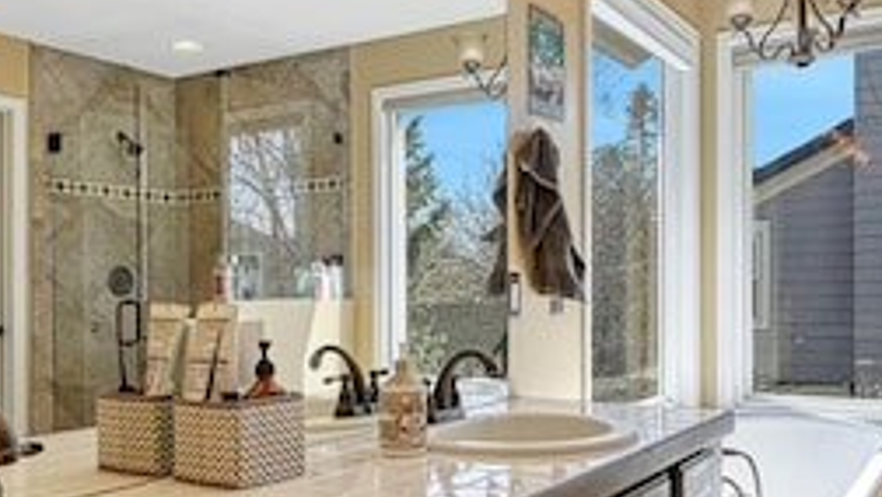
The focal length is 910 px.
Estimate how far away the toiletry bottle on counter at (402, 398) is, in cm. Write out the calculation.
Edges: (399, 356), (401, 452)
Actual size ≈ 18.6 cm
Size in the image = √((401 - 399)² + (452 - 356)²) = 96 px
Depth = focal length × actual size / size in the image = 910 × 18.6 / 96 = 176.3 cm
